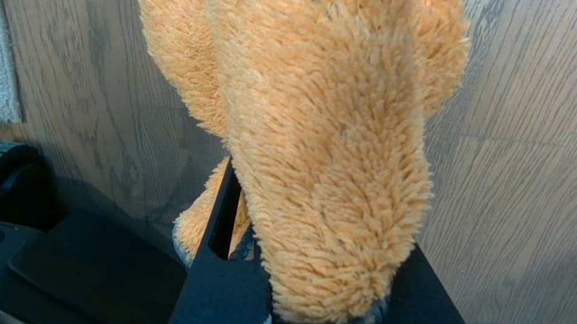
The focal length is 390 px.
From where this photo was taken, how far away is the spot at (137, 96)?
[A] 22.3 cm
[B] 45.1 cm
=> B
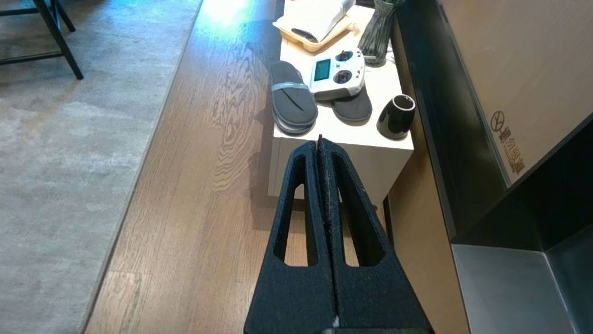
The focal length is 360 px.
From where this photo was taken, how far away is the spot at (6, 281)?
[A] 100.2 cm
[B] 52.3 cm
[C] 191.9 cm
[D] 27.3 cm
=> A
